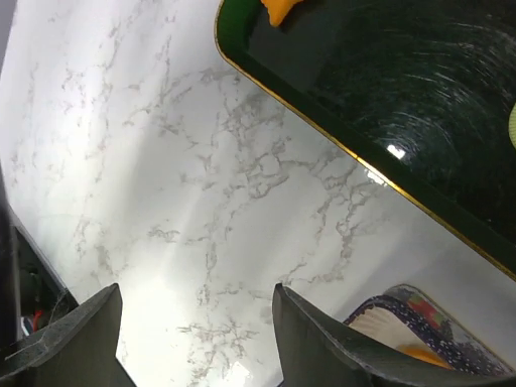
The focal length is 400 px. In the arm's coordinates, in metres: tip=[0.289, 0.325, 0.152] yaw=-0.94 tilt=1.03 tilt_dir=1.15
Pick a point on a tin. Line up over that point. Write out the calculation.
Tin: at (430, 325)
Spot straight below the gripper: (334, 269)
Gap right in the picture ≈ 0.063 m
Gap up in the picture ≈ -0.021 m
Picture right, in the arm's axes = (cos(yaw), sin(yaw)) = (cos(-0.94), sin(-0.94)) = (0.590, -0.808)
Picture up, in the arm's axes = (-sin(yaw), cos(yaw)) = (0.808, 0.590)
Move = gap right × picture right + gap up × picture up = 0.063 × (0.590, -0.808) + (-0.021) × (0.808, 0.590) = (0.020, -0.063) m
Target = tip + move = (0.289, 0.325) + (0.020, -0.063) = (0.309, 0.262) m
Length of the move = √(0.020² + (-0.063)²) = 0.066 m
Lined up before the move (within 0.02 m)? 0.066 ≥ 0.02, so no
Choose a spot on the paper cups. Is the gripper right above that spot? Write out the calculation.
Paper cups: at (379, 325)
Spot straight below the gripper: (334, 269)
Gap right in the picture ≈ 0.033 m
Gap up in the picture ≈ -0.029 m
Picture right, in the arm's axes = (cos(yaw), sin(yaw)) = (cos(-0.94), sin(-0.94)) = (0.590, -0.808)
Picture up, in the arm's axes = (-sin(yaw), cos(yaw)) = (0.808, 0.590)
Move = gap right × picture right + gap up × picture up = 0.033 × (0.590, -0.808) + (-0.029) × (0.808, 0.590) = (-0.004, -0.044) m
Target = tip + move = (0.289, 0.325) + (-0.004, -0.044) = (0.285, 0.281) m
Length of the move = √((-0.004)² + (-0.044)²) = 0.044 m
Lined up (within 0.02 m)? 0.044 ≥ 0.02, so no
